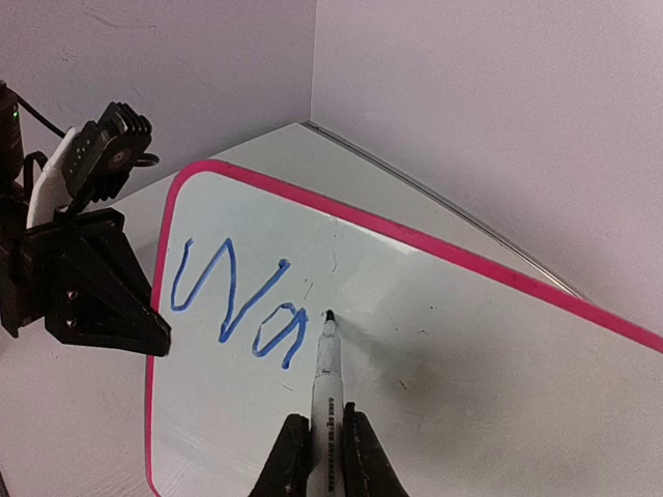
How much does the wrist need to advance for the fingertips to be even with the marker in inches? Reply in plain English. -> Along the tool axis, the marker sits beyond the tool tip by 0.6 in.
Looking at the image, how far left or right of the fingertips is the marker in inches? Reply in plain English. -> The lateral shift required before the jaws line up with the marker is 0.1 in to the left.
